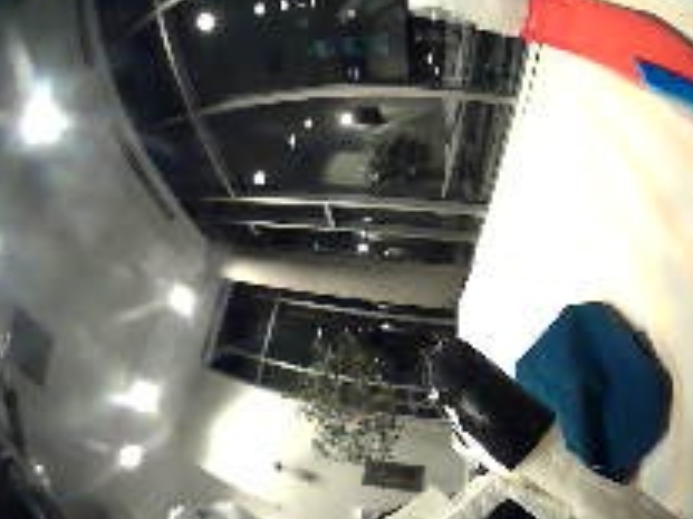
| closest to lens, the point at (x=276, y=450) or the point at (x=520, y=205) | point at (x=520, y=205) |
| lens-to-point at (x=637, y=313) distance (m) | 0.16 |
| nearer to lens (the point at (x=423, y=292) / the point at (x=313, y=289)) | point at (x=423, y=292) |
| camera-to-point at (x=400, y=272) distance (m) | 3.15 |
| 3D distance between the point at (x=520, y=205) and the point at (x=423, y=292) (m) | 2.54 |
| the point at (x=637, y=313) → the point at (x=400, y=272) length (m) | 3.01 |
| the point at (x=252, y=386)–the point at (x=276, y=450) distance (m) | 1.03 |
